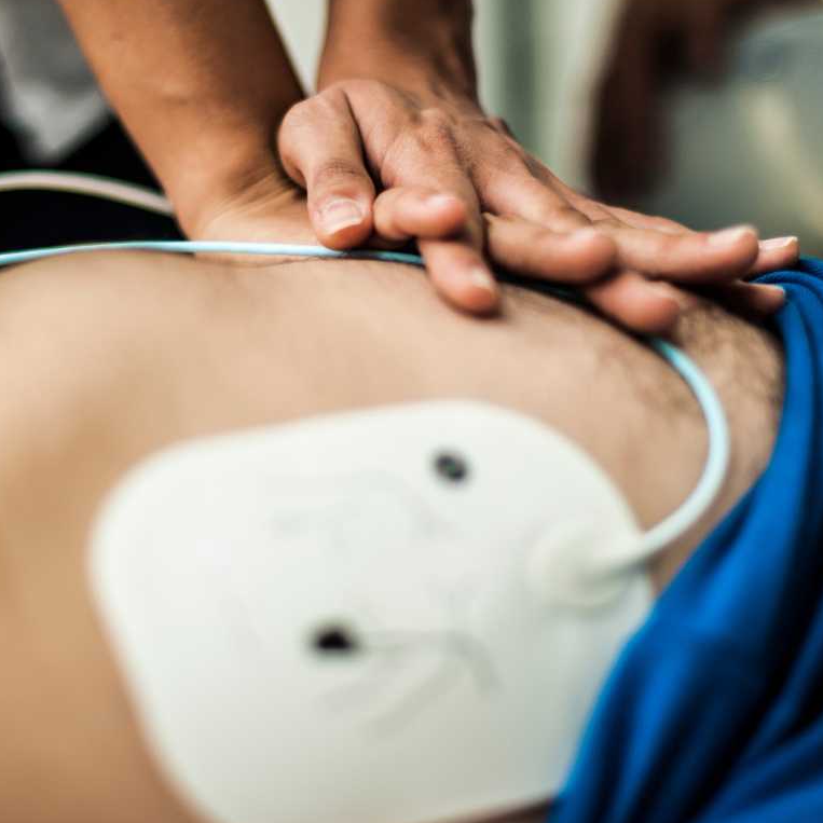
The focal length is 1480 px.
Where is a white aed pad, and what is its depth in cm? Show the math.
Location: (364, 620)
Edge pixels: (117, 655), (645, 577)
Span in the image = sqrt((645 - 117)^2 + (655 - 577)^2) = 534 px
Physical span ≈ 12.0 cm
Depth = focal length * physical span / span in the image = 1480 * 12.0 / 534 = 33.3 cm
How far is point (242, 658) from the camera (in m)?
0.320
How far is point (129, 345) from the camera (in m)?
0.358
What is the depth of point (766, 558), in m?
0.351
